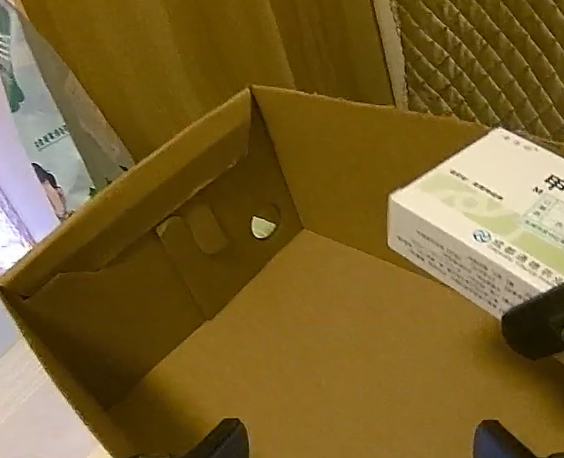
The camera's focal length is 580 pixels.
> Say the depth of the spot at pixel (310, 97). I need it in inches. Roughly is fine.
Somewhere near 13 in.
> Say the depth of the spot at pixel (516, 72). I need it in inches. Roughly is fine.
Somewhere near 26 in.
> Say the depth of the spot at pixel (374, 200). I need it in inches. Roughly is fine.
Somewhere near 14 in.
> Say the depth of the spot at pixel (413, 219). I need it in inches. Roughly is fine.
Somewhere near 8 in.
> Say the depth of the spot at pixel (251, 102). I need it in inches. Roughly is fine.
Somewhere near 15 in.
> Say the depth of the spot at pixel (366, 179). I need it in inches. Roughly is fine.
Somewhere near 14 in.
